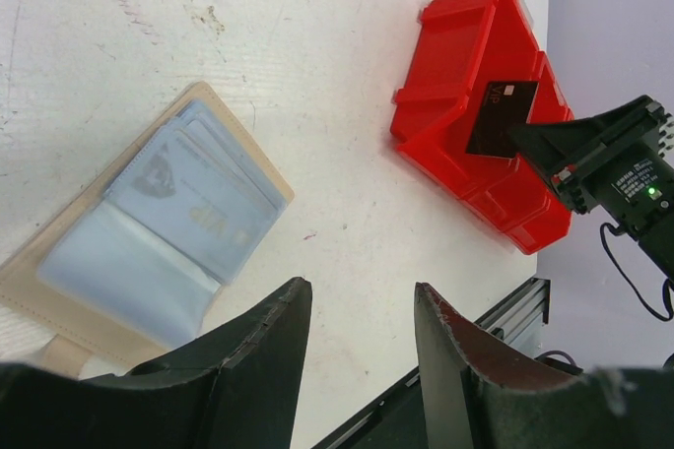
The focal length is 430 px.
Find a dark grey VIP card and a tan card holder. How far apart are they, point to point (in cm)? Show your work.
Dark grey VIP card: at (508, 96), depth ≈ 42.9 cm
Tan card holder: at (13, 286), depth ≈ 20.6 cm
Difference in the image plane ≈ 35.5 cm
Depth difference = 42.9 − 20.6 = 22.3 cm
Total distance = √(difference in the image plane² + depth difference²) = √(35.5² + 22.3²) = 41.9 cm
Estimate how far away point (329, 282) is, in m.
0.38
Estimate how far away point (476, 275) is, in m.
0.59
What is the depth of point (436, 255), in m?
0.51
